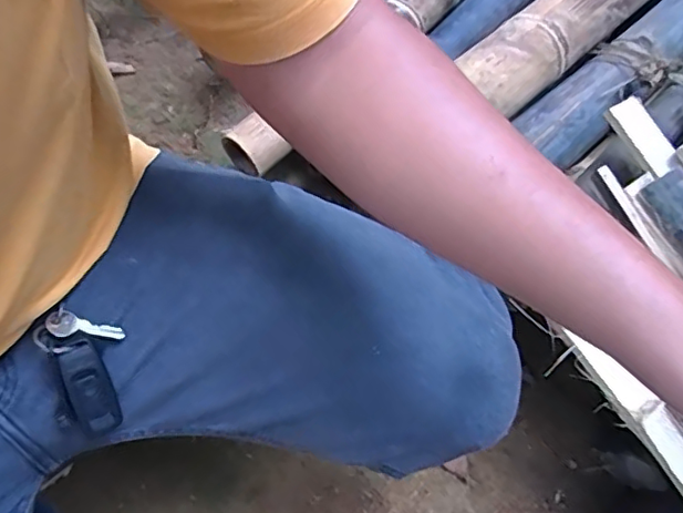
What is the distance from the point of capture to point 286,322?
17.45 inches

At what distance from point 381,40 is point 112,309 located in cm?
25.9

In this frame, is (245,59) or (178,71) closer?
(245,59)

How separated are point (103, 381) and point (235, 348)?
0.09 m

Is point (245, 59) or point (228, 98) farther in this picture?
point (228, 98)

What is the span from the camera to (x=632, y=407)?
58.8 centimetres

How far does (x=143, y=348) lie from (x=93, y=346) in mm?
37

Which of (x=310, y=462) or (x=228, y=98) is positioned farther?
(x=228, y=98)

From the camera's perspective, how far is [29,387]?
1.347ft

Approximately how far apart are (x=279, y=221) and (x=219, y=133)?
53.3 centimetres

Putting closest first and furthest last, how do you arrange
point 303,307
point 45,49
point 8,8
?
point 8,8, point 45,49, point 303,307

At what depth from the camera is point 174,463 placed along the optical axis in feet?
2.40

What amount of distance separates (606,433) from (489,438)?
0.33 m

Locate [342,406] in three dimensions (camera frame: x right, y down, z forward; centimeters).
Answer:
(0.1, 11.0, 45.6)

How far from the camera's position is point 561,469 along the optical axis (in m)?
0.78

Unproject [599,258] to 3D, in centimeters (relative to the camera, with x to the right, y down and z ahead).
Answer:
(10.8, 0.1, 26.4)

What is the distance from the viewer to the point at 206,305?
440mm

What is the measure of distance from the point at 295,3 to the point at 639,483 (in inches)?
26.53

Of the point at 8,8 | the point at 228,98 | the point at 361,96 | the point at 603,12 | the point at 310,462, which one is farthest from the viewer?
the point at 228,98

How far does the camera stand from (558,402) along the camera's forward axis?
76.6 centimetres

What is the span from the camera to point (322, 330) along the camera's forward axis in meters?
0.45

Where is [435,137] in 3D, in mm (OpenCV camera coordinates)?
(45, -57, 302)

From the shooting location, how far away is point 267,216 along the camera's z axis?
0.47m
